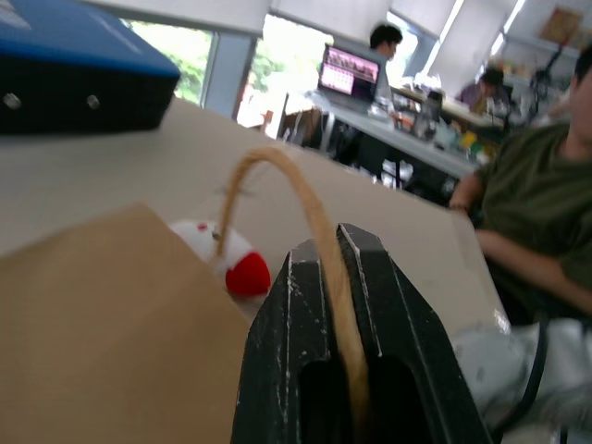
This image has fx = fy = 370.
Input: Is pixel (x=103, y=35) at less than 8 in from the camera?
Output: No.
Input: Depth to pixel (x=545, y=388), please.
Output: 9.8 in.
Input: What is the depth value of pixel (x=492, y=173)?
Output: 40.4 in.
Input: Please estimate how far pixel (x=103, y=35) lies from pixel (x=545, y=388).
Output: 23.9 in.
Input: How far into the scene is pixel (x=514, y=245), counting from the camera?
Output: 34.5 in.
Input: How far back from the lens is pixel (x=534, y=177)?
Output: 34.6 in.
